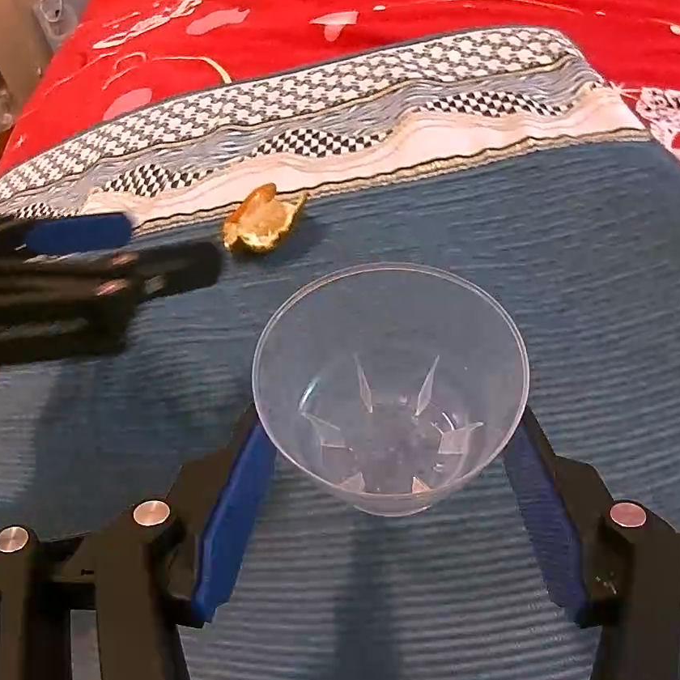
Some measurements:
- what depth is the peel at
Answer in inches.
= 9.7
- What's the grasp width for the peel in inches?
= 1.5
